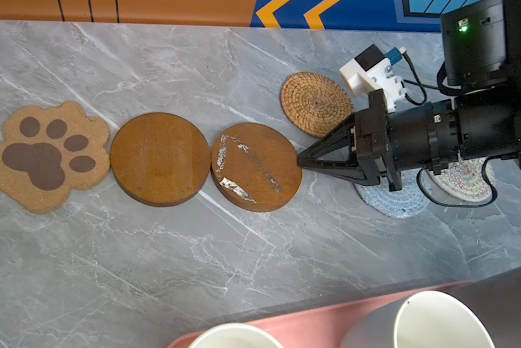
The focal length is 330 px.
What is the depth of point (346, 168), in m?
0.352
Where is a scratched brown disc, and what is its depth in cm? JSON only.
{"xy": [255, 166], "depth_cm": 38.7}
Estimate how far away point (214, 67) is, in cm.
45.7
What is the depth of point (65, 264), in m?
0.311
